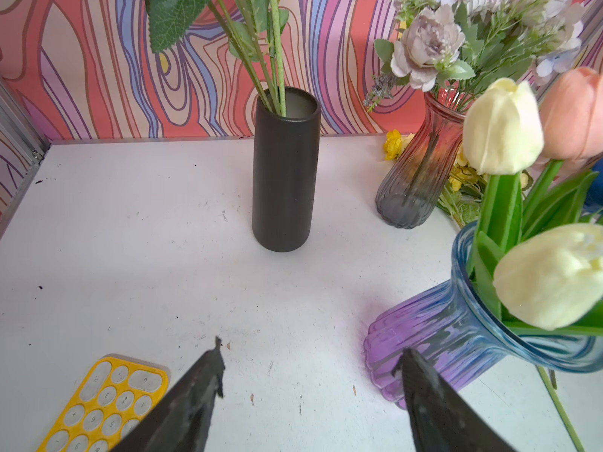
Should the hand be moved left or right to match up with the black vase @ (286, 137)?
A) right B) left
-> B)
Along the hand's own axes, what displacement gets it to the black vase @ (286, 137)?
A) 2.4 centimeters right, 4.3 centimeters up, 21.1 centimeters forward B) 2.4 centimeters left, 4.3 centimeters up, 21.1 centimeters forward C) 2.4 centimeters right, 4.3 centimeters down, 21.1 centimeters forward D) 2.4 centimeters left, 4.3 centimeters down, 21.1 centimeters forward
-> B)
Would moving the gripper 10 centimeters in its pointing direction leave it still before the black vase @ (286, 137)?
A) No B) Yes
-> B)
